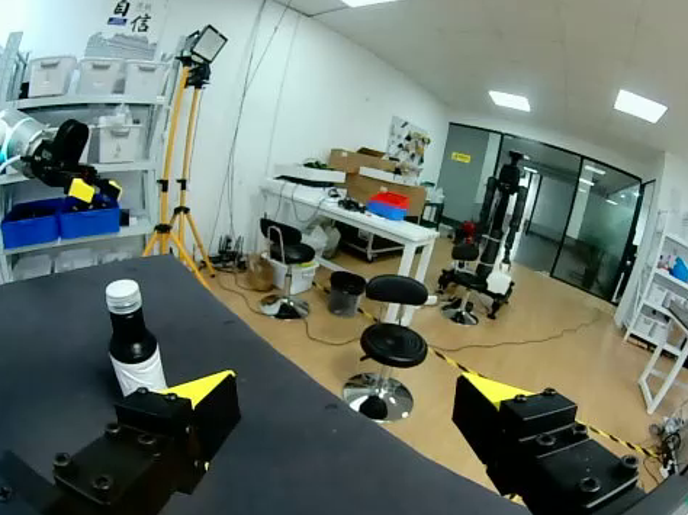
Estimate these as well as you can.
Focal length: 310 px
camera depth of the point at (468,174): 511.2 centimetres
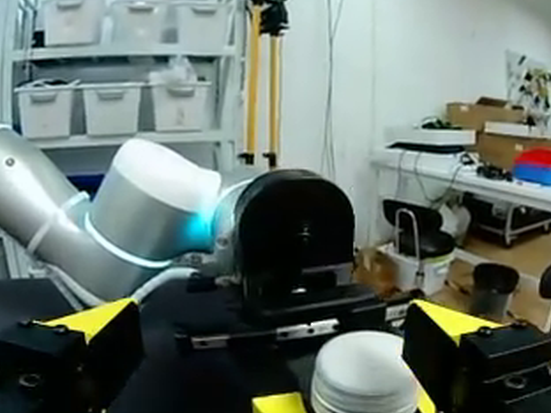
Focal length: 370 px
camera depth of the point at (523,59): 329.0 centimetres
